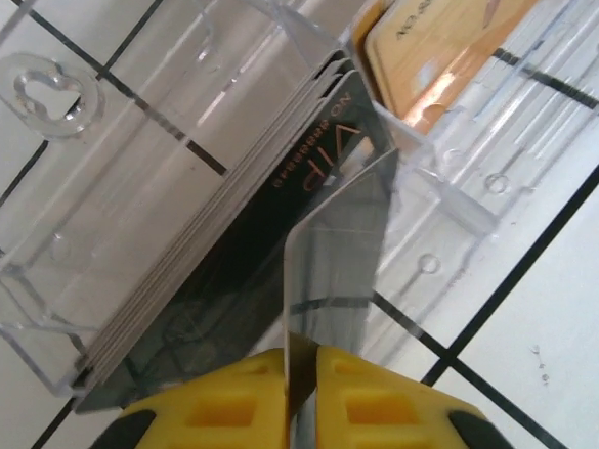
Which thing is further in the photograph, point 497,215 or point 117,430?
point 497,215

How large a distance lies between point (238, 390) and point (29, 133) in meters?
0.20

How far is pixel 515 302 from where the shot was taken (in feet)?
0.45

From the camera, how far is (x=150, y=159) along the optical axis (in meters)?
0.18

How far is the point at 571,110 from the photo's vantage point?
0.14m

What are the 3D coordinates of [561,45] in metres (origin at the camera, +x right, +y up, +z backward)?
(0.095, 0.065, -0.145)

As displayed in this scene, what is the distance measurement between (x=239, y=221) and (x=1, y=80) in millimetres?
211

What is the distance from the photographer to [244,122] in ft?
0.56

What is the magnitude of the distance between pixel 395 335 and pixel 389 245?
0.03m

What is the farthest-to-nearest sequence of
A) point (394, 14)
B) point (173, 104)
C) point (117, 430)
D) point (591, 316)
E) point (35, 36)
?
point (35, 36)
point (173, 104)
point (591, 316)
point (394, 14)
point (117, 430)

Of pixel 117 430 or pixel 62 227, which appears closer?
pixel 117 430

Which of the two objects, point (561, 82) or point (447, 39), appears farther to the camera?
point (561, 82)

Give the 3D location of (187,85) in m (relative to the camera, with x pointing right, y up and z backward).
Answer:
(-0.051, 0.063, -0.182)

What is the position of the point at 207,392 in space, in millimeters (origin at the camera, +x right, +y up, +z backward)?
(-16, -29, -71)

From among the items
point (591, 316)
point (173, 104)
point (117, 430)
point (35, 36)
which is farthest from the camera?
point (35, 36)

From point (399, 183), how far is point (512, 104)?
0.161ft

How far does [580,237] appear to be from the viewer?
13.4 centimetres

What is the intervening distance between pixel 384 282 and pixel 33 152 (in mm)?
181

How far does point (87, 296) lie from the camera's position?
0.18m

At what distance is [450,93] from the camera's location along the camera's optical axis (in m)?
0.12

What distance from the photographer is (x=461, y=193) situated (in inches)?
5.73

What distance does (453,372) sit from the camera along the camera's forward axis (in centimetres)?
13.7

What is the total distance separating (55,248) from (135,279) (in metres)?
0.05
